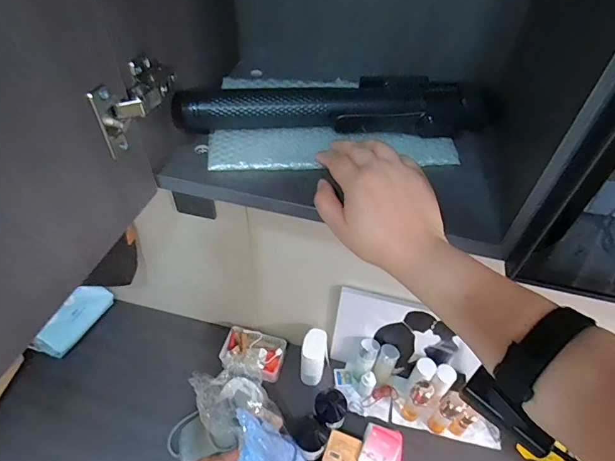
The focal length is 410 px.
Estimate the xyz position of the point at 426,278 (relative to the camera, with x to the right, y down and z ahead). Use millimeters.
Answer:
(93, 38, 322)

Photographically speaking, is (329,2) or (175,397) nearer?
(329,2)

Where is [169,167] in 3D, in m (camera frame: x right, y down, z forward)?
(-0.138, -0.063, 0.406)

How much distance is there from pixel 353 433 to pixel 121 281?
673 millimetres

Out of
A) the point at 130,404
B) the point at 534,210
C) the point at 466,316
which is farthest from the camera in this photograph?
the point at 130,404

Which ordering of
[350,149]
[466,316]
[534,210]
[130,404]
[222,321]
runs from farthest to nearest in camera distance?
[222,321]
[130,404]
[350,149]
[534,210]
[466,316]

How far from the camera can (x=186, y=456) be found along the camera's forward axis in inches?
37.75

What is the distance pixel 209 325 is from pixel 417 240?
40.70 inches

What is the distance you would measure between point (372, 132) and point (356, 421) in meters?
0.830

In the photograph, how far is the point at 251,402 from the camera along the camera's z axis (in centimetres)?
89.8

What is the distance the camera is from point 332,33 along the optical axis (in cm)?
52.3

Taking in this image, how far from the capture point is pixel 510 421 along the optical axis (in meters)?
0.307

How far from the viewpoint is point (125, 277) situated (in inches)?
38.30

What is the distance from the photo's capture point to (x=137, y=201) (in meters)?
0.386

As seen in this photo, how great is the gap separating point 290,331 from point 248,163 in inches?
31.80

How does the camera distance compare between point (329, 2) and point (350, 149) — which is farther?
point (329, 2)

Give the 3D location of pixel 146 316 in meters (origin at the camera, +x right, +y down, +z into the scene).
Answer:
(-0.487, 0.259, 1.231)

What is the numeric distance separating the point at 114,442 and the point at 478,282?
97.5cm

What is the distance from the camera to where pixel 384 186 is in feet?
1.144

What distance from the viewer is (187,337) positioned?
1237mm

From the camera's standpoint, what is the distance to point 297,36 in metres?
0.534

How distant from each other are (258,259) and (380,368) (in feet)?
1.389

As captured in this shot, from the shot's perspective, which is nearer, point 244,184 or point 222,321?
point 244,184
